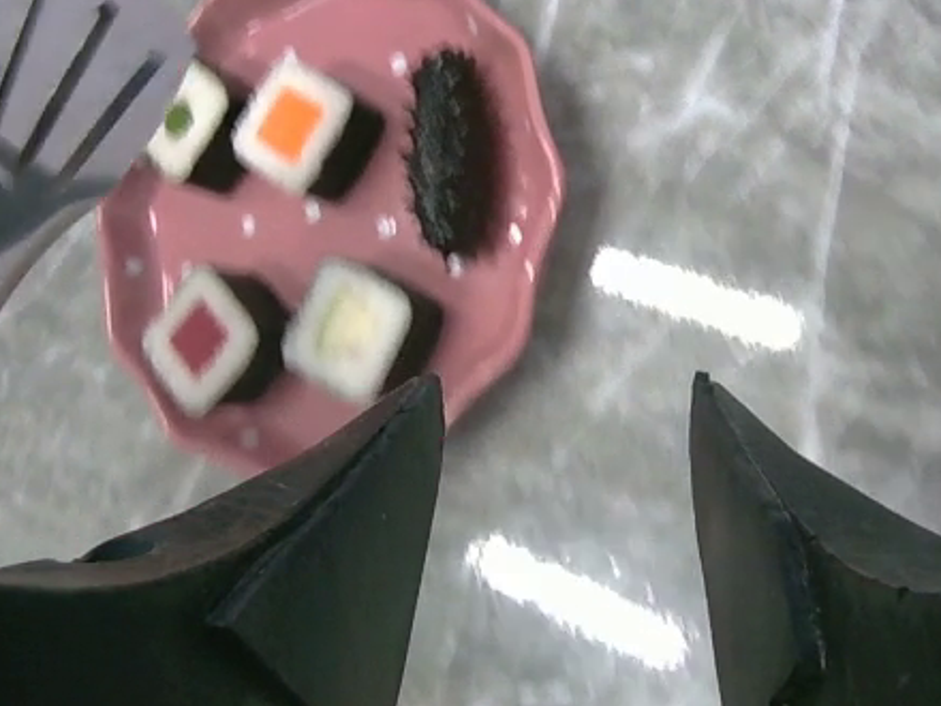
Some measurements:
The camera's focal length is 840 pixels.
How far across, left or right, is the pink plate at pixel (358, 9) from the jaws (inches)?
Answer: Relative to the jaws, the side-to-side position of the pink plate at pixel (358, 9) is 3.3 inches to the left.
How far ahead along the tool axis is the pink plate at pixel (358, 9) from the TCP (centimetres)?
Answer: Looking down the gripper's axis, the fingertips are behind the pink plate at pixel (358, 9) by 20.1 centimetres.
